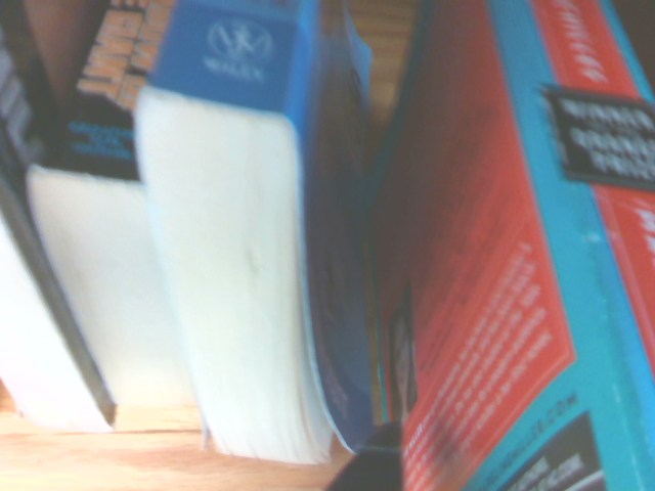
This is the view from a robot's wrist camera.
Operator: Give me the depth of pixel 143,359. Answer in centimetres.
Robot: 17.3 cm.
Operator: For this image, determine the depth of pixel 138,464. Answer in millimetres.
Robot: 194 mm.
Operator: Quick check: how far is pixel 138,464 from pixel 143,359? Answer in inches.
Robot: 1.7 in.
